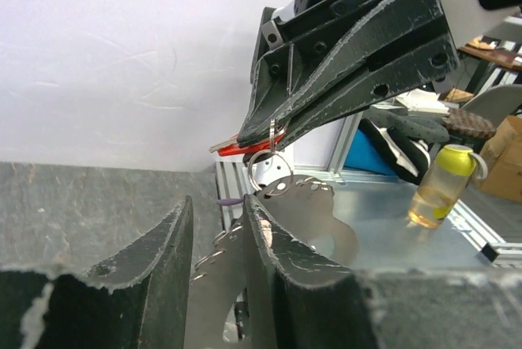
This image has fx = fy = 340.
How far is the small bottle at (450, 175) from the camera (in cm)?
67.3
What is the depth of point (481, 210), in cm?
221.0
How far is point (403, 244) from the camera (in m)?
0.656
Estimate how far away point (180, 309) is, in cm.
9.9
